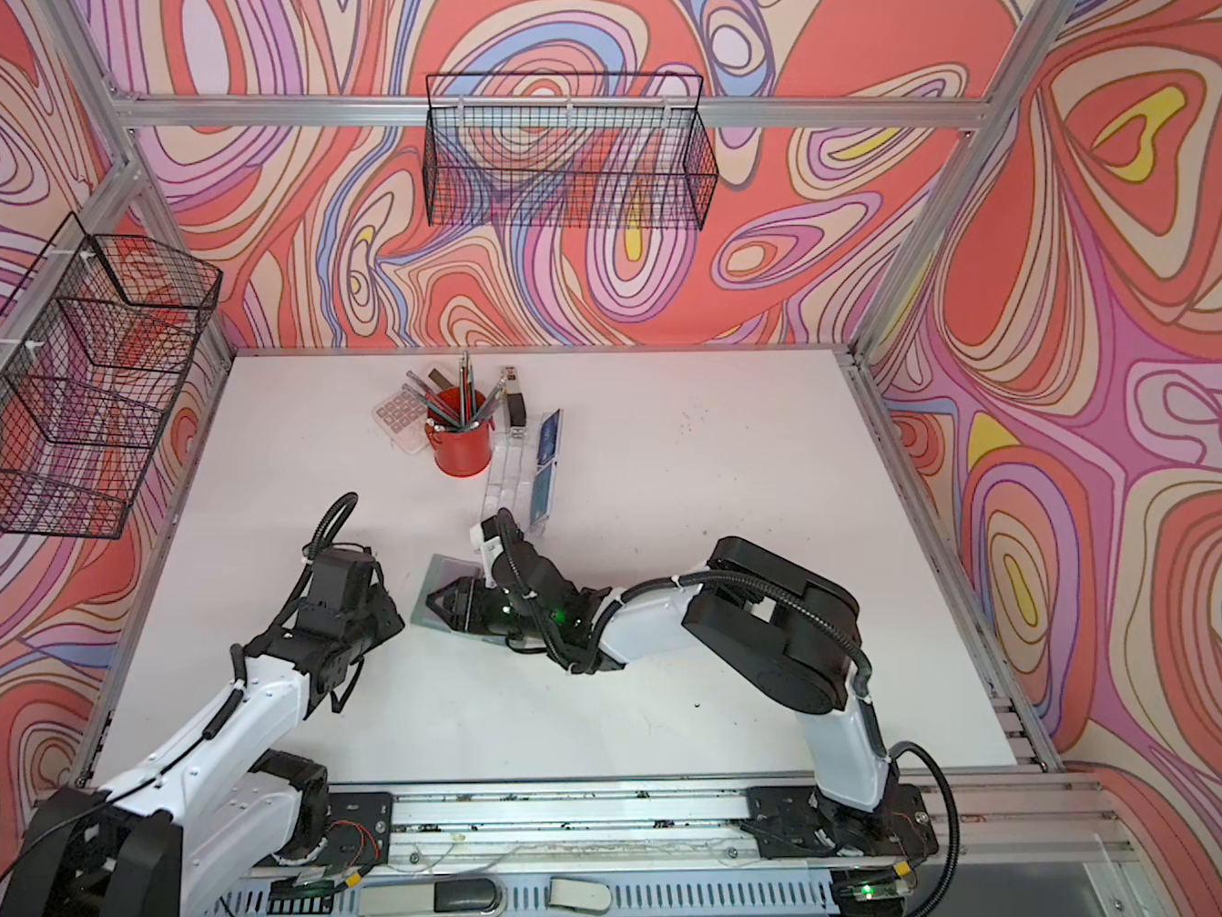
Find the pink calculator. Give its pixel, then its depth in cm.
(402, 414), 112.2 cm
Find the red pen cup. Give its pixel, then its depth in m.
(459, 432), 1.006 m
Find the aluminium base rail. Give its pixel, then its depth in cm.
(728, 855), 73.5 cm
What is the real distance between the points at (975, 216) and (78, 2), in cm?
125.4
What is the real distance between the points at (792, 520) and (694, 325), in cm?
42.4
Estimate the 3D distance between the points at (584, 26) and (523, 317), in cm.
49.7
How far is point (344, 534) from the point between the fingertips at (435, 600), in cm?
18.3
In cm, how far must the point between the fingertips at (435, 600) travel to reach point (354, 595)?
21.3
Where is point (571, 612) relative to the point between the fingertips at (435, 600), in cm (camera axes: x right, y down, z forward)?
17.1, -2.5, -13.9
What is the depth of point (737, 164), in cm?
101.5
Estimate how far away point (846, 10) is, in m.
0.854
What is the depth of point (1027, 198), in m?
0.871
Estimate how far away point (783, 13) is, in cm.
86.6
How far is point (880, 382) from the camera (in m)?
1.247
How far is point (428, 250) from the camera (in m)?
1.127
